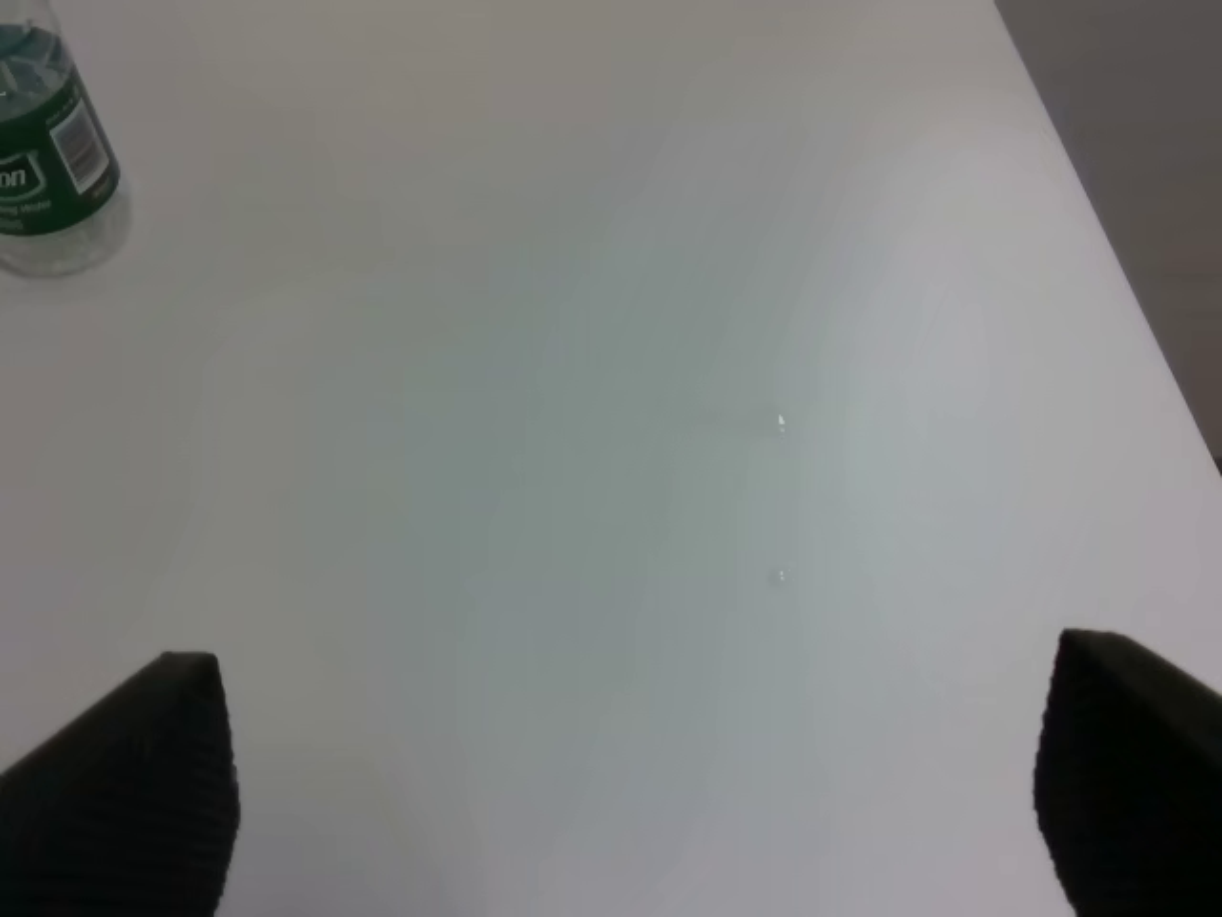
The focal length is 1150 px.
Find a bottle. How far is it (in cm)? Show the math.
Position in the image: (65, 205)
Opposite edges: (64, 46), (64, 274)
Size in the image = 274 - 46 = 228 px
True size ≈ 8.6 cm
Distance = focal length × true size / size in the image = 1150 × 8.6 / 228 = 43.4 cm
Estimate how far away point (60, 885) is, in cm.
8.3
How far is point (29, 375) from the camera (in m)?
0.433
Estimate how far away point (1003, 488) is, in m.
0.421
